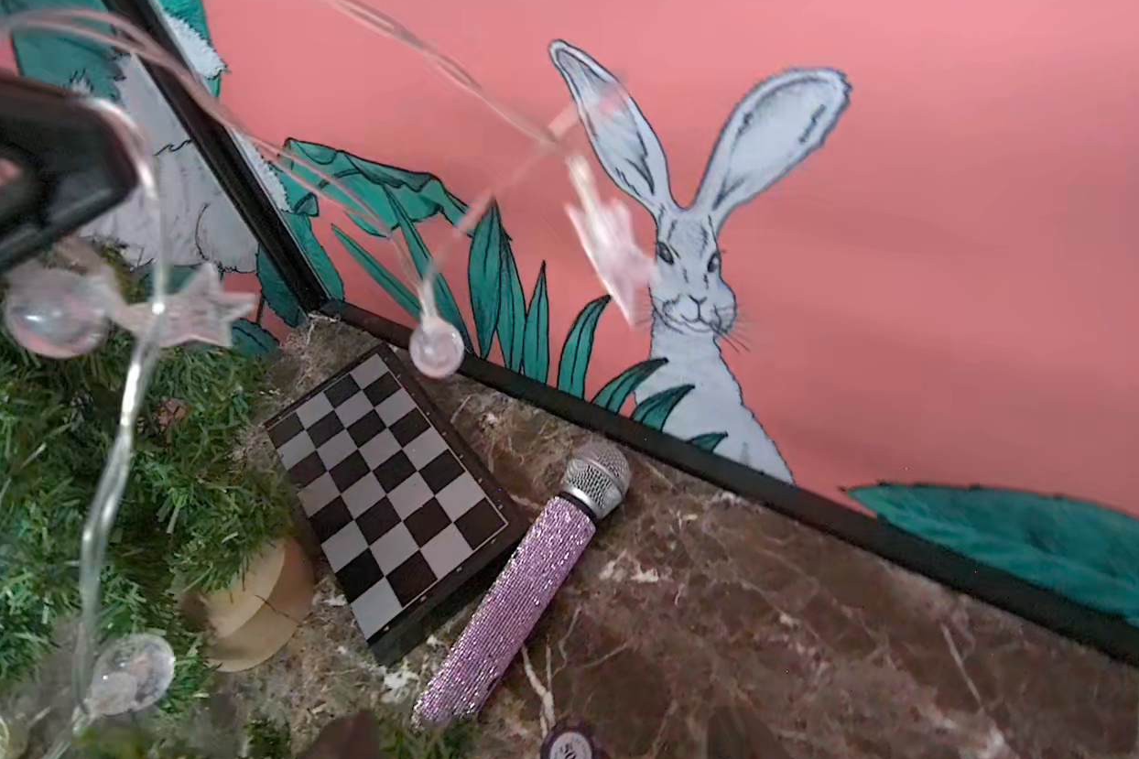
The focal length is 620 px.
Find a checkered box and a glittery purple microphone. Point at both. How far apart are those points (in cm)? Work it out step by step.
Checkered box: at (415, 522), depth ≈ 49.4 cm
Glittery purple microphone: at (598, 476), depth ≈ 45.7 cm
Gap in the image plane ≈ 14.8 cm
Depth gap = 49.4 - 45.7 = 3.7 cm
Straight-line distance = sqrt(gap in the image plane^2 + depth gap^2) = sqrt(14.8^2 + 3.7^2) = 15.3 cm
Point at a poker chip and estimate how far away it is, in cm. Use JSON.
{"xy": [573, 758], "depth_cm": 38.6}
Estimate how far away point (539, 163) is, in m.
0.427
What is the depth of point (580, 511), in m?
0.450
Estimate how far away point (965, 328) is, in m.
0.325
